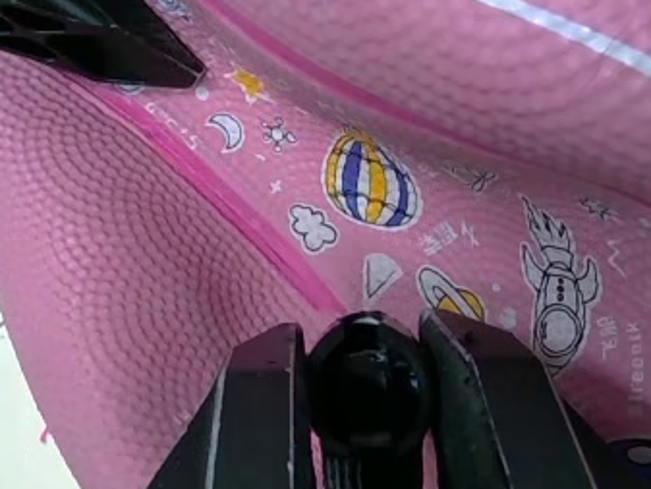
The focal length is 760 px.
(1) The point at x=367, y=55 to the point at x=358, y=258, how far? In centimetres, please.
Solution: 5.5
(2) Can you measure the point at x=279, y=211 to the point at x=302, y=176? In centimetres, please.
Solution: 0.8
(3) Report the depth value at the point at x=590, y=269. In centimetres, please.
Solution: 9.5
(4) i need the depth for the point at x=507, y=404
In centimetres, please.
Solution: 7.4
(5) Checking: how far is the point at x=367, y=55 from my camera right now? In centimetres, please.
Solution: 7.5
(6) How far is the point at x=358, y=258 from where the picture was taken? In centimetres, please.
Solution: 12.6
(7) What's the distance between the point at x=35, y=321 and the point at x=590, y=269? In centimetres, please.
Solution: 8.7
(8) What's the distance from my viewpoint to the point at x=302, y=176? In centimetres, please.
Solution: 12.9
